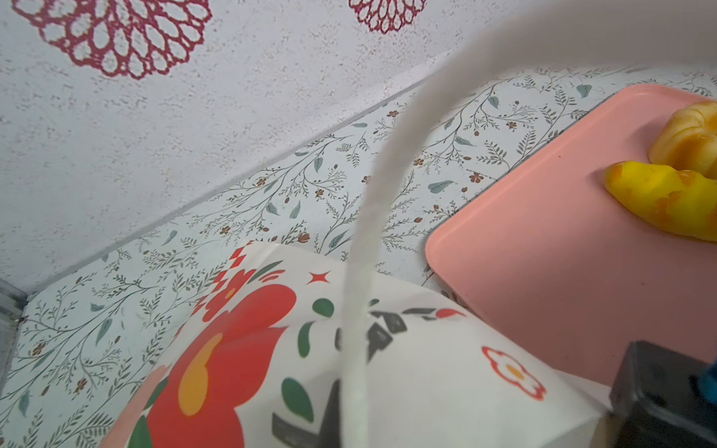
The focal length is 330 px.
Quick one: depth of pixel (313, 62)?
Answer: Roughly 522 mm
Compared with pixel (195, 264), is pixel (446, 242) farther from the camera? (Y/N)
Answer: N
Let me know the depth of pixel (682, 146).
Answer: Roughly 329 mm
